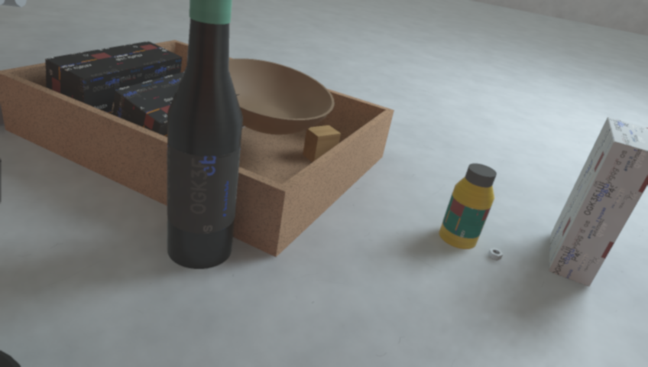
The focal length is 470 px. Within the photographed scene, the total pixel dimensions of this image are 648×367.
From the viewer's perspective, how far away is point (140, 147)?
489 millimetres

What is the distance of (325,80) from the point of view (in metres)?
0.99

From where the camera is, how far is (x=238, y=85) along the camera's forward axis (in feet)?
2.08

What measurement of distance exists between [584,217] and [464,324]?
17.5 cm

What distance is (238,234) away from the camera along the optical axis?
472mm

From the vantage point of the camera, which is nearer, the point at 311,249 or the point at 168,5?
the point at 311,249

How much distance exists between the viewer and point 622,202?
1.496 feet

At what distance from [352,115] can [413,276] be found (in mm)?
297

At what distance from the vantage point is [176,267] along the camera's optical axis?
1.393ft

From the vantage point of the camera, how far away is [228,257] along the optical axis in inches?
17.62

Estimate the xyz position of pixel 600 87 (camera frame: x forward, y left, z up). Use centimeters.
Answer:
(137.3, -80.4, 27.9)

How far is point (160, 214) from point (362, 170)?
266 millimetres

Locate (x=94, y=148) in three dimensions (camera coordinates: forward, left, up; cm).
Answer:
(52.4, 25.5, 3.9)

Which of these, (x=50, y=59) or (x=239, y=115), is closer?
(x=239, y=115)

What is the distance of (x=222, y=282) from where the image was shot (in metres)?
0.42

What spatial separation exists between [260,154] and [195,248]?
9.61 inches

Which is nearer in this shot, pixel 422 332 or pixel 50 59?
pixel 422 332
